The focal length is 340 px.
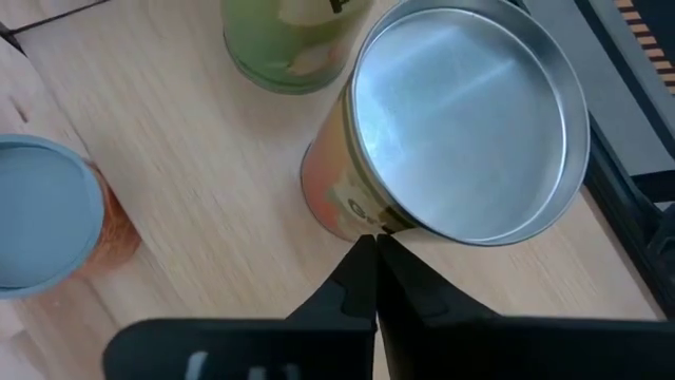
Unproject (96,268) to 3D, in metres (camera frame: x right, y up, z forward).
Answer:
(-0.127, -0.040, 0.176)

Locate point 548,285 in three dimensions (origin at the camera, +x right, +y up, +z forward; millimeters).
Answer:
(120, -54, 196)

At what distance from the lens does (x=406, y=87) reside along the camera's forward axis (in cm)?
9.3

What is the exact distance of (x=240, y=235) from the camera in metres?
0.162

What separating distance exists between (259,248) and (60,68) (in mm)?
123

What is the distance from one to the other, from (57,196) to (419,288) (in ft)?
0.519

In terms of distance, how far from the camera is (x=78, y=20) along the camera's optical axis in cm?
16.1

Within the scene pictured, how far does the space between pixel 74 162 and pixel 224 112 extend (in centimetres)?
6.6

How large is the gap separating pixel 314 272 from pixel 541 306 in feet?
0.432

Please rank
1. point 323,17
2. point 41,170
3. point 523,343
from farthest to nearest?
point 41,170
point 323,17
point 523,343

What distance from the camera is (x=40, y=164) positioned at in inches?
5.67

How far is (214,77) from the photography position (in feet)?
0.558

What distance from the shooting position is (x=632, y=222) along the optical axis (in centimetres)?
25.1

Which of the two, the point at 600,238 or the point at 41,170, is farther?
the point at 600,238

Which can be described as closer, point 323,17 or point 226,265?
point 323,17

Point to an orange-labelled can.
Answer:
(443,148)

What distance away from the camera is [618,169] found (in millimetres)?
254

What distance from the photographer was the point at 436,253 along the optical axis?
7.20 inches
